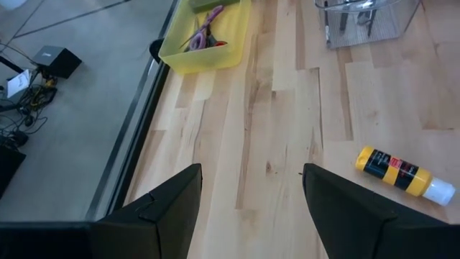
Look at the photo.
### Which side, right or left, should the arm veer to avoid clipping the bottle at (x=399, y=173)?
Left.

### Suppose the image is mirrored so that its top and bottom trade places. Is the bottle at (x=399, y=173) then on the left or right side?
Right.

### In a vertically flipped version of this photo, is the white cap at (x=440, y=191) on the left or right?
Right.

### Would the white cap at (x=440, y=191) have to move leftward in the picture to reach its centre?
Yes.

